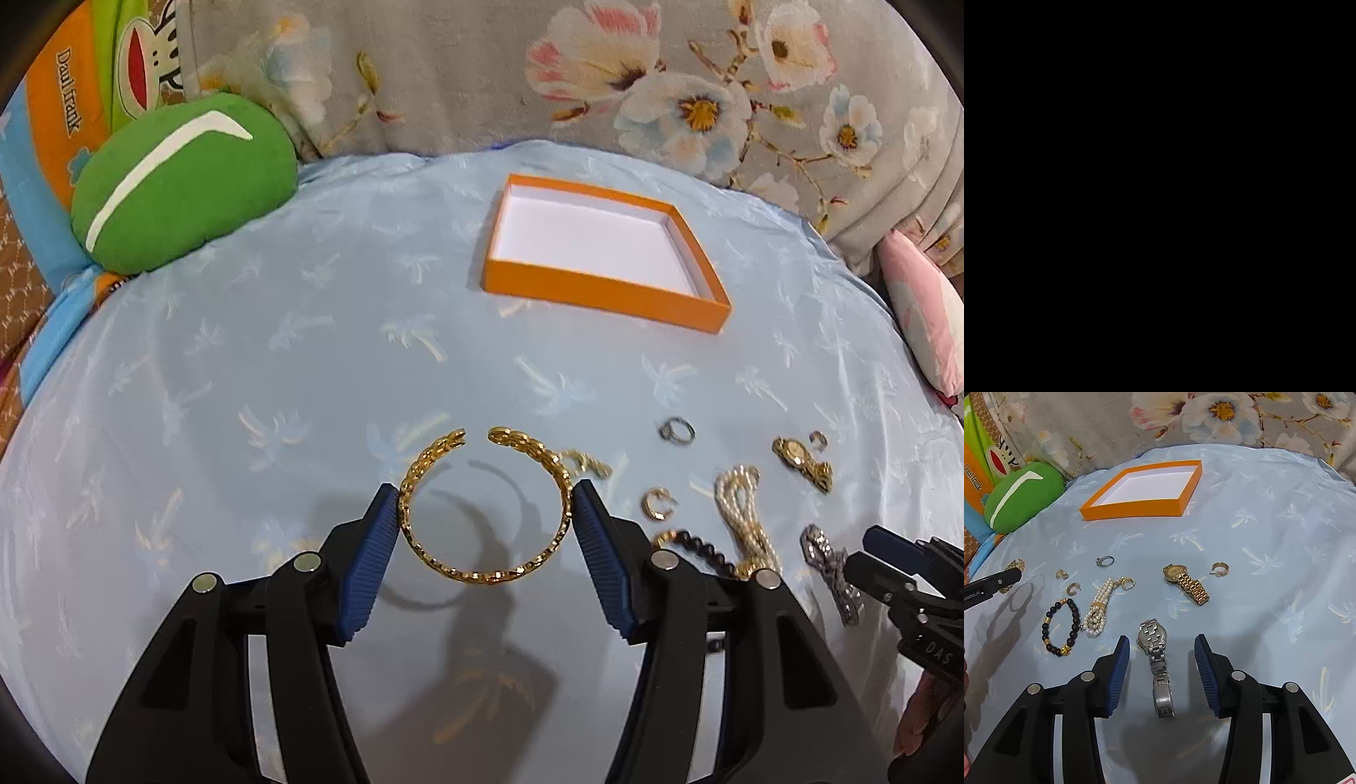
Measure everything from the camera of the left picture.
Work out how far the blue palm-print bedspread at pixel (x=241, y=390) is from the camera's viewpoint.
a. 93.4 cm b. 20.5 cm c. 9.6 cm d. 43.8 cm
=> b
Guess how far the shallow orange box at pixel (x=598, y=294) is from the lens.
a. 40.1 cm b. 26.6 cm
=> b
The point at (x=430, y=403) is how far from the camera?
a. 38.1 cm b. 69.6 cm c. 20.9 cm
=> c
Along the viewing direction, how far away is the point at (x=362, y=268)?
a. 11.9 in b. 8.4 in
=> a
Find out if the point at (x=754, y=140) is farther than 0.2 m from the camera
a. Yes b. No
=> a
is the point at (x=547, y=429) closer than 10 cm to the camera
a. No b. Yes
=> a
